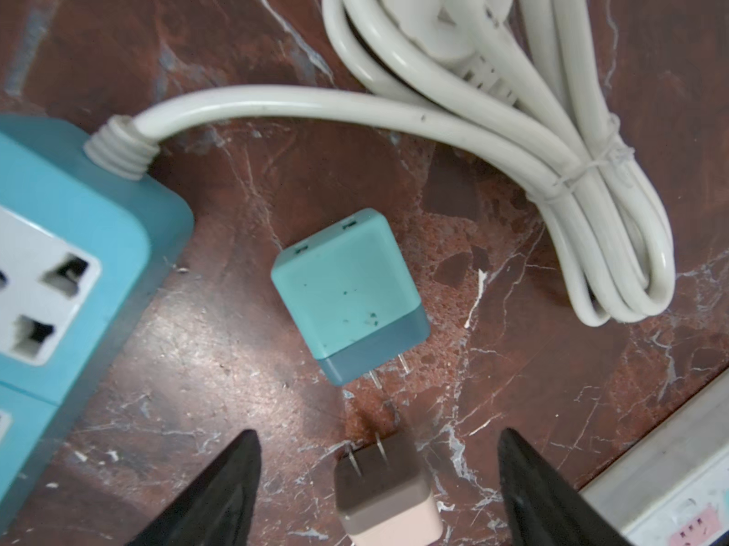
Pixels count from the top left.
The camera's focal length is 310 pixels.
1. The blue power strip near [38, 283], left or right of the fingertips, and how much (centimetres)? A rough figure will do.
left: 8 cm
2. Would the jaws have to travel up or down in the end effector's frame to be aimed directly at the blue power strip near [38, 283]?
up
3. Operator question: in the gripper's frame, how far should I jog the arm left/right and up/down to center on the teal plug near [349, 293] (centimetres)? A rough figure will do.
left: 1 cm / up: 4 cm
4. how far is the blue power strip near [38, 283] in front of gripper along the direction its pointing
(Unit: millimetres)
7 mm
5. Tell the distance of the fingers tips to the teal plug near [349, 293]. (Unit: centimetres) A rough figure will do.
5 cm
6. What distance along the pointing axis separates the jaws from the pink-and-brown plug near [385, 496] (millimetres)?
15 mm
